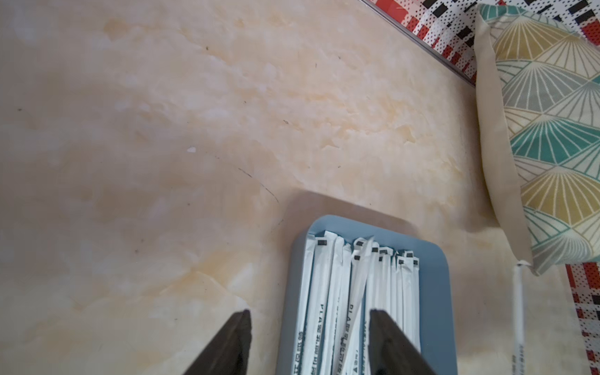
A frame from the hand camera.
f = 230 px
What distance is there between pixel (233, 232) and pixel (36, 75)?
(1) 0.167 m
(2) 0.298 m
(1)
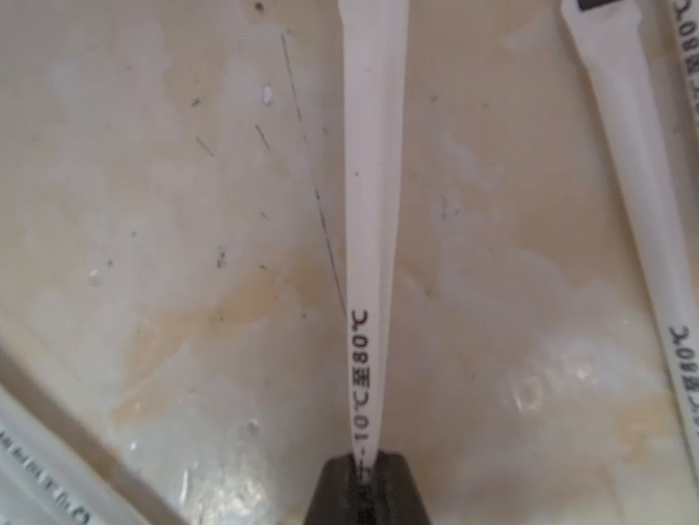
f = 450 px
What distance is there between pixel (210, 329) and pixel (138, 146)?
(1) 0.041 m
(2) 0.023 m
(1)
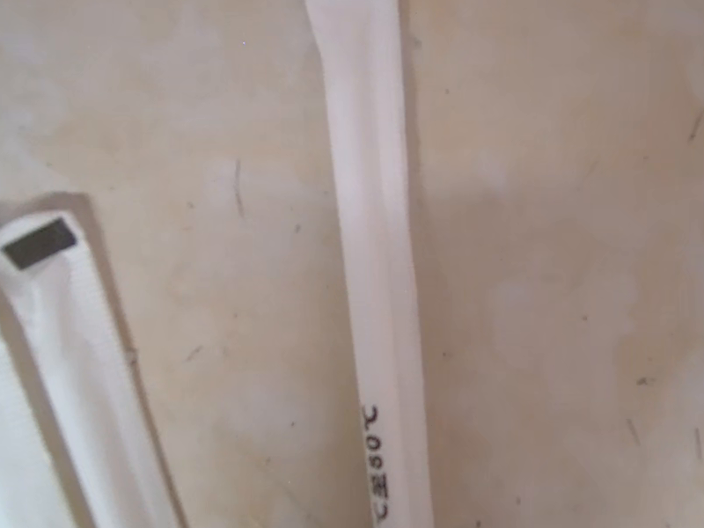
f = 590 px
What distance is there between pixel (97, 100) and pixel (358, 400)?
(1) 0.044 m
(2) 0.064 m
(2)
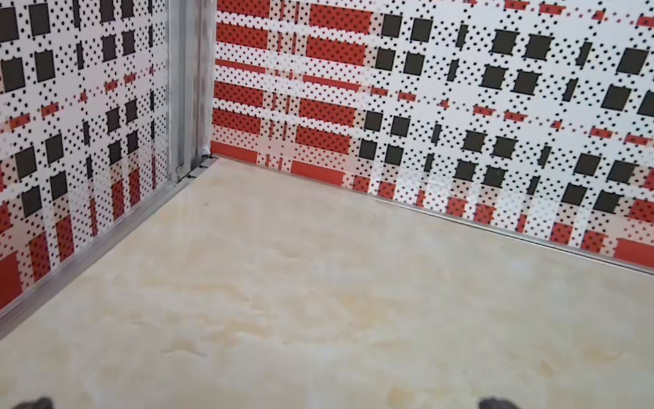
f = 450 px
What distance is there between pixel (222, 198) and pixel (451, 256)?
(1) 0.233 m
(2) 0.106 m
(1)
